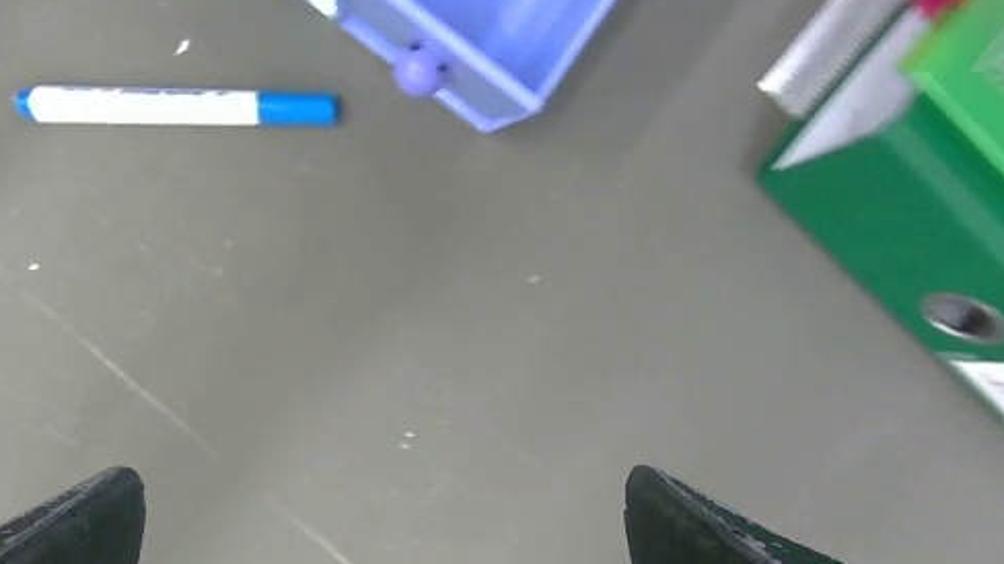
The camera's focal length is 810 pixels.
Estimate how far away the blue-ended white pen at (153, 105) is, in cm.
31.3
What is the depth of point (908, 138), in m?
0.253
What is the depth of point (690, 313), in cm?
34.2
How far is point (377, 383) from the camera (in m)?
0.342
